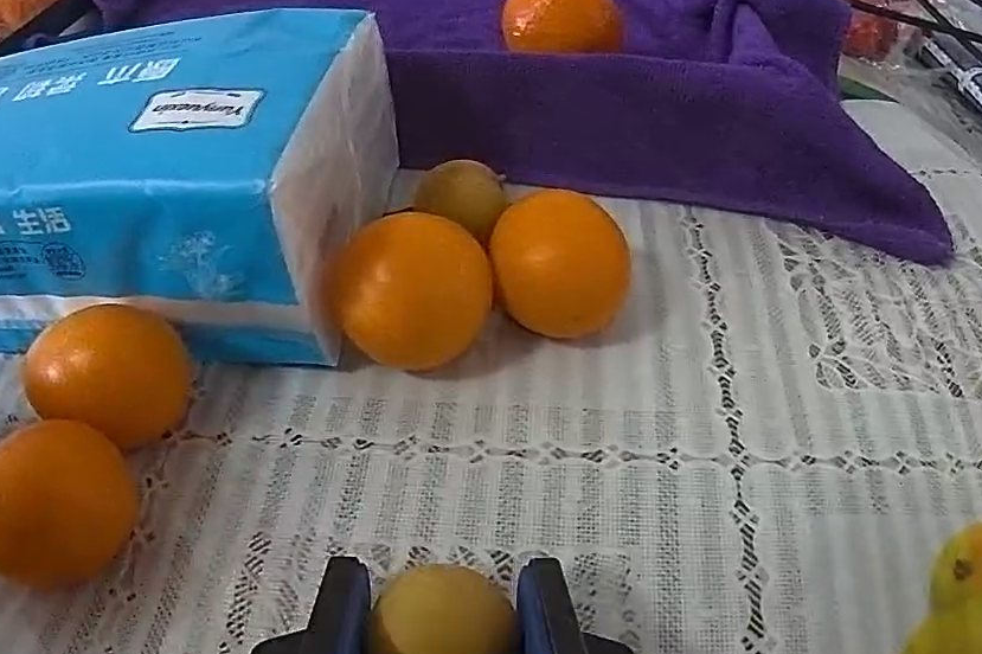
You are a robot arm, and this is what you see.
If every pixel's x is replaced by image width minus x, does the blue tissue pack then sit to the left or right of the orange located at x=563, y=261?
right
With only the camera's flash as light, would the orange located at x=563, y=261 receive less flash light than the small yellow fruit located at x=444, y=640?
yes
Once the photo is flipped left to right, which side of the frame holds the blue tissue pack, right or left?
right
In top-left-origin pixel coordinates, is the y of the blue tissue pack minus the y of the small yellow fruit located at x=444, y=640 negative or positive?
negative
